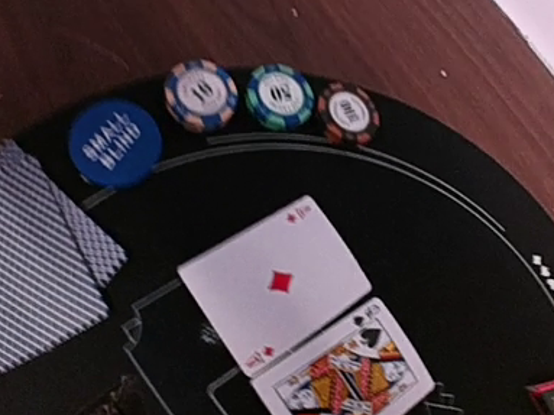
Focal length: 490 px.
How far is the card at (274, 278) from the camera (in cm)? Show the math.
Physical span ≈ 6.2 cm
Edge pixels: (244, 232), (311, 335)
Span in the image = sqrt((311 - 244)^2 + (335 - 232)^2) = 123 px
Distance from the camera = focal length * physical span / span in the image = 490 * 6.2 / 123 = 24.7 cm
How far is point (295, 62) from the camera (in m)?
0.311
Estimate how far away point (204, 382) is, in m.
0.201
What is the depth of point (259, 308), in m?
0.229
